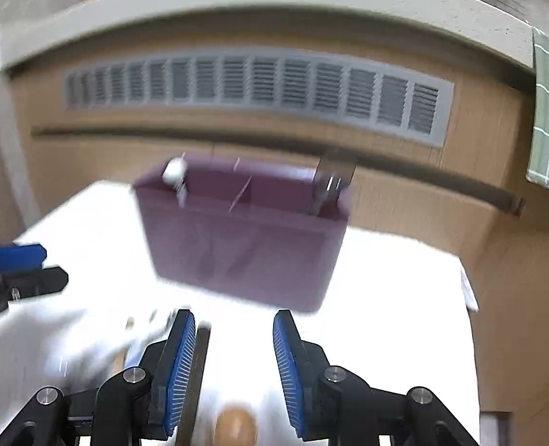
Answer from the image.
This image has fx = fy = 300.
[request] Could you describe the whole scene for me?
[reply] A purple bin with some utensil-like items in it stands on a white tabletop, with a few blurry objects lying in front of it. Black gripper parts with blue on their fingers reach in from the bottom of the view, and more black and blue hardware shows at the left edge. Behind the table is a tan, wood-coloured panel with a long grey vent.
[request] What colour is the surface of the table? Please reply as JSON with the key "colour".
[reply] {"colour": "white"}
[request] Estimate depth: pixel (x=211, y=24). Report lengths in inches. A rough figure will do.
[reply] I'd estimate 12 inches.
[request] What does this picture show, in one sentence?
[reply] It shows a gripper's view of a table holding a bin and several small items, in front of a panel with a long vent.
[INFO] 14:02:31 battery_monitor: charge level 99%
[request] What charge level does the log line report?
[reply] 99%
[request] In this picture, how far from the camera is the point @ (x=232, y=445) in inches? A rough figure will do.
[reply] That's 6 inches.
[request] Work out how far pixel (x=133, y=46) is from the camera's viewpoint. Report lengths in inches. A rough figure will do.
[reply] The camera is 13 inches from pixel (x=133, y=46).
[request] From where this photo was taken, how far away is pixel (x=100, y=295) in inches? A rough figure will do.
[reply] 10 inches.
